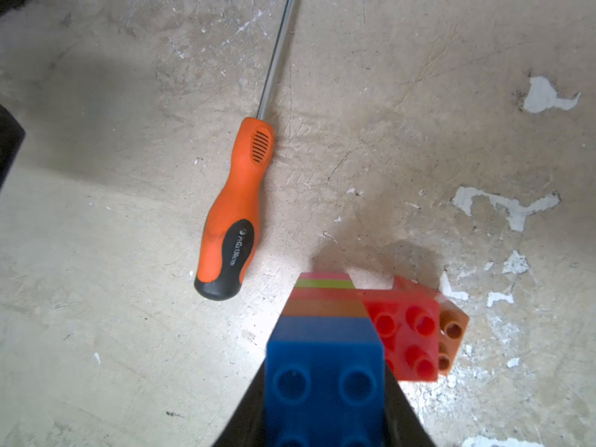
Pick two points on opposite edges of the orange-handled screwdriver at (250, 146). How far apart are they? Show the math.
Actual span ≈ 16.8 cm
Edge pixels: (216, 300), (276, 37)
Apparent span = √((276 - 216)² + (300 - 37)²) = 270 px
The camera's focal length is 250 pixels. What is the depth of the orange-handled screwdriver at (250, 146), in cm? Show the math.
Distance = focal length · actual span / apparent span = 250 · 16.8 / 270 = 15.6 cm
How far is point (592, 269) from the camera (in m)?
0.153
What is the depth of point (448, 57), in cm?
16.0
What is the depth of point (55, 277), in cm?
20.0
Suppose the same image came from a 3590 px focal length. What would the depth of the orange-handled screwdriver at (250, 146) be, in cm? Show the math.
Distance = focal length · actual span / apparent span = 3590 · 16.8 / 270 = 223.4 cm
